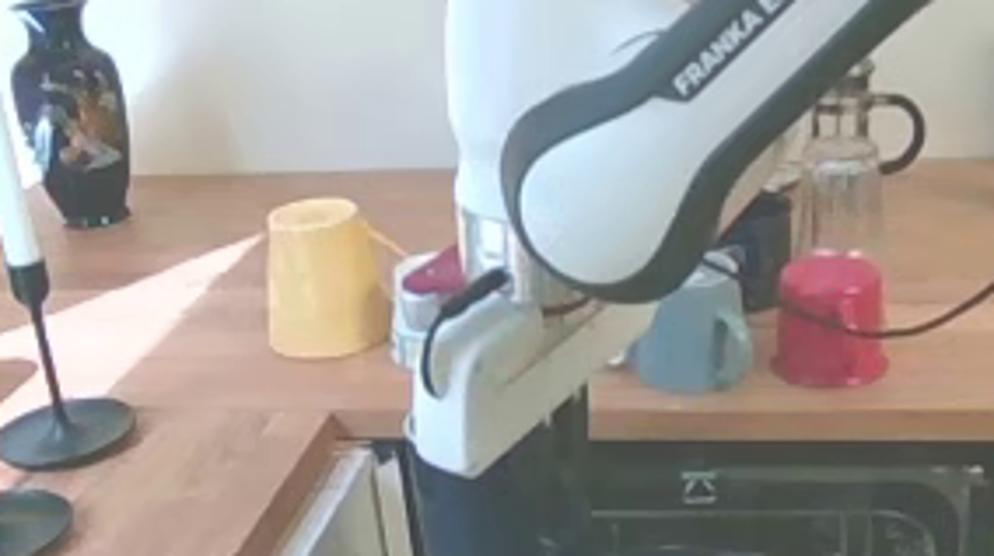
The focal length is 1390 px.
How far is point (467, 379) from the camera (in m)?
0.703
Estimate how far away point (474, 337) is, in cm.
70.6
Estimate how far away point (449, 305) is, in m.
0.700
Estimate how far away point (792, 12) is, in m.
0.529
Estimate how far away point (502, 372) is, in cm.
73.0
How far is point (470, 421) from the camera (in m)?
0.713
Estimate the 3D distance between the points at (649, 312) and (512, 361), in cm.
13.9
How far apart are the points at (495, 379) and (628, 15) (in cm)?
19.8
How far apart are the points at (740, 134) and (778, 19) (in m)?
0.048
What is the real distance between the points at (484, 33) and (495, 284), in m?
0.132
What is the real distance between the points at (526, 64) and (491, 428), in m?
0.191
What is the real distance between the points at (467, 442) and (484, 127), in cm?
16.1
